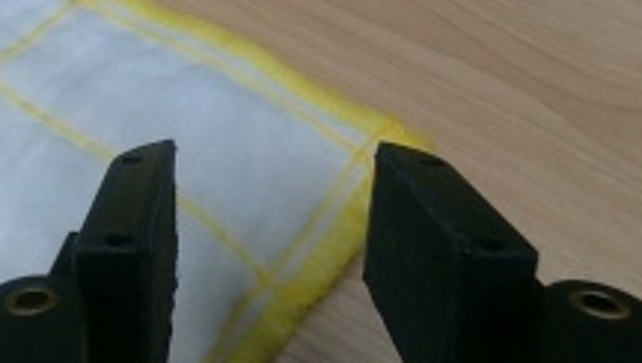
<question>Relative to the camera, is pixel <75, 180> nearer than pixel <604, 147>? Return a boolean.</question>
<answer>True</answer>
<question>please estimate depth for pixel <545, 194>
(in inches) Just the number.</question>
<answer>6.6</answer>
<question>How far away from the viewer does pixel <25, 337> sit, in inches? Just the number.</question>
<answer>2.4</answer>
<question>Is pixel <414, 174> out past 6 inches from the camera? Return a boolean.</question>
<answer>False</answer>
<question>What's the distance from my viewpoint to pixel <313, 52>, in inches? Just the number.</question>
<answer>6.9</answer>
